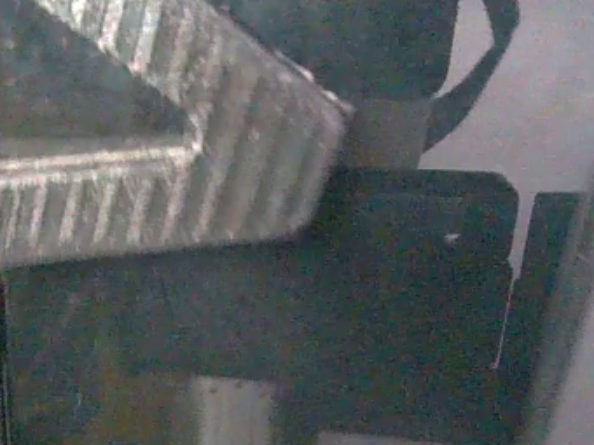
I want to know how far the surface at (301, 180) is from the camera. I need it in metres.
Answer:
0.079
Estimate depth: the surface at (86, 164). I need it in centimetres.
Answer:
7.6
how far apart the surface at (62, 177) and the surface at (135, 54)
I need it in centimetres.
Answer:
1.6
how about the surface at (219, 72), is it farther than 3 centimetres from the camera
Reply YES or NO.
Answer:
YES
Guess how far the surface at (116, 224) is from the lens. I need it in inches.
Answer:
3.0
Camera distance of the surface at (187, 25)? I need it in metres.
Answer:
0.072
